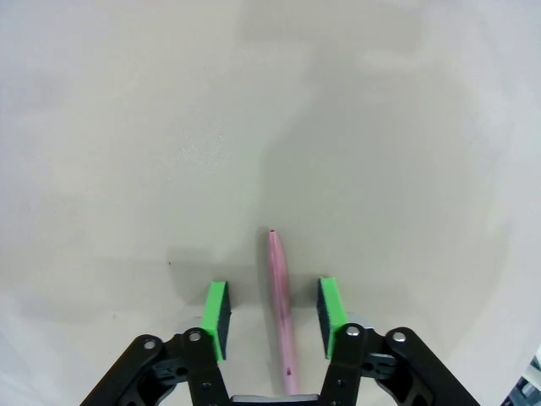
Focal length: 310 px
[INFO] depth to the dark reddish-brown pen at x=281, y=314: 16.1 cm
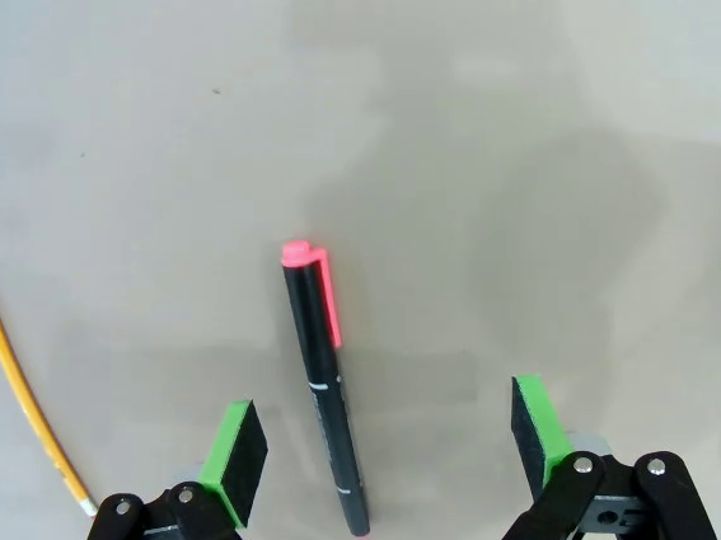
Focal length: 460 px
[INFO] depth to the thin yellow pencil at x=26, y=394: 18.1 cm
